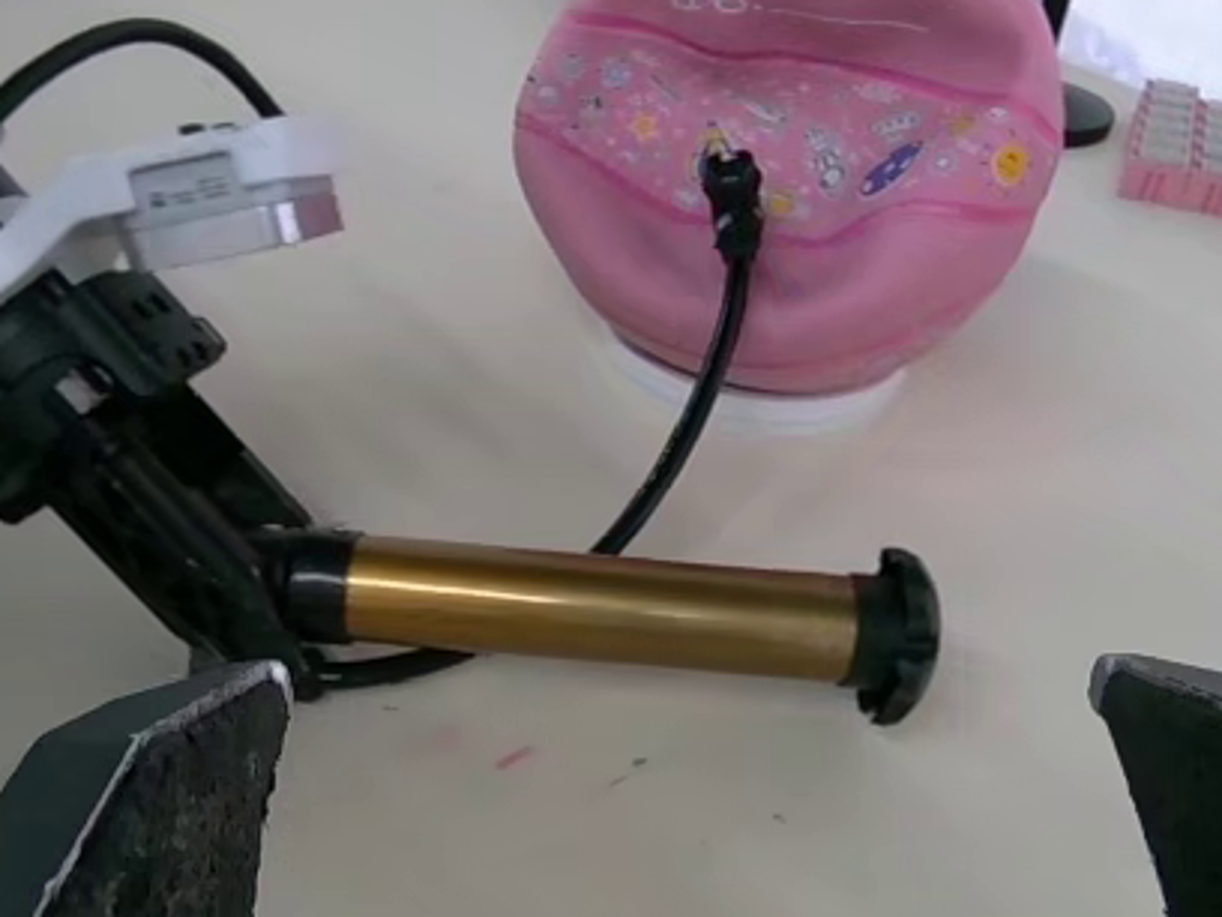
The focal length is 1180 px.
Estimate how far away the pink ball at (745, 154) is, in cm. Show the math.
True span ≈ 16.9 cm
Opposite edges: (516, 154), (1055, 154)
Span in the image = 1055 - 516 = 539 px
Distance = focal length · true span / span in the image = 1180 · 16.9 / 539 = 37.0 cm
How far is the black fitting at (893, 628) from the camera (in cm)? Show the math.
True span ≈ 4.6 cm
Opposite edges: (885, 724), (901, 548)
Span in the image = √((901 - 885)² + (724 - 548)²) = 177 px
Distance = focal length · true span / span in the image = 1180 · 4.6 / 177 = 30.7 cm
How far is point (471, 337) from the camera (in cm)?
42.9
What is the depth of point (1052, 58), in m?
0.345
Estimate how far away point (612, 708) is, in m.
0.300
